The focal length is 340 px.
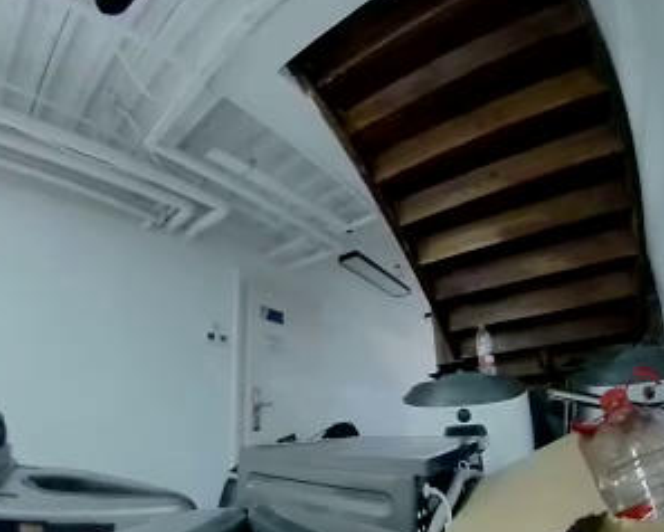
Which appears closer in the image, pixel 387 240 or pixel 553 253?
pixel 553 253

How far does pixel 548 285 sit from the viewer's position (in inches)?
78.48

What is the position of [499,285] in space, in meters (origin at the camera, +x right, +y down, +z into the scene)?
(0.984, 0.086, 1.969)

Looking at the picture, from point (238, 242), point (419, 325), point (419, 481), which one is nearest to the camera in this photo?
point (419, 481)

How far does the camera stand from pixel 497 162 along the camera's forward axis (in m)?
1.68

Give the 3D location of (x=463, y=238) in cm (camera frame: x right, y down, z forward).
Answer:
(73.7, -16.7, 192.9)

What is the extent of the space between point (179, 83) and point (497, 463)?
7.352 ft

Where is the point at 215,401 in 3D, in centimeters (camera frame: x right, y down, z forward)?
(-81.2, 95.4, 216.7)

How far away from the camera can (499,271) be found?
1.99 meters

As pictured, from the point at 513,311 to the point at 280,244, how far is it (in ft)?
6.51

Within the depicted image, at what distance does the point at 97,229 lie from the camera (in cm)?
186.9

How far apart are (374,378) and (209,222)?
2.66 meters

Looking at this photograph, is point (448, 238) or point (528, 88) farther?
point (448, 238)

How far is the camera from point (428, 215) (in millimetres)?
1837

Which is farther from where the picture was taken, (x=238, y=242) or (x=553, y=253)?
(x=238, y=242)

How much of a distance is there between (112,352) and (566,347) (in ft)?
9.55

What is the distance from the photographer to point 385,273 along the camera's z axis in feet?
10.98

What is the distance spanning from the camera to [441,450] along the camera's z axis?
0.66 meters

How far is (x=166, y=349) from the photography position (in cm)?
200.3

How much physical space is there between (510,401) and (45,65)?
2.62 m

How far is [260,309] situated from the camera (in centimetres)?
275.3

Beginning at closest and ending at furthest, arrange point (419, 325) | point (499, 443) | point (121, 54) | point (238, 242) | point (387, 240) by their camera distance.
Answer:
1. point (499, 443)
2. point (121, 54)
3. point (238, 242)
4. point (387, 240)
5. point (419, 325)

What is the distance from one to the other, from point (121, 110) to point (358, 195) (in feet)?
5.09
